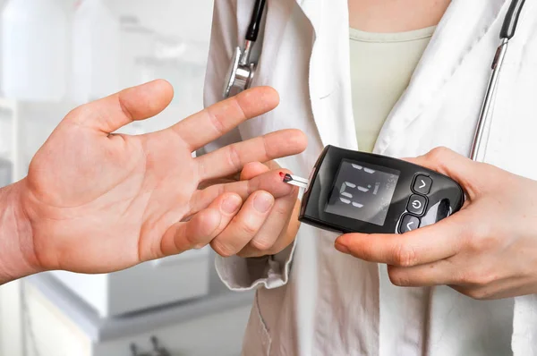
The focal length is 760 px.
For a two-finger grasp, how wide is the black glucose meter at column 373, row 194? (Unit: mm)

Close to 49 mm.

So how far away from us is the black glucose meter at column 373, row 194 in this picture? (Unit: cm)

It's about 48.6 cm away.

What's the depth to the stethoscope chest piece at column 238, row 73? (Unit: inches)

23.1 in from the camera.

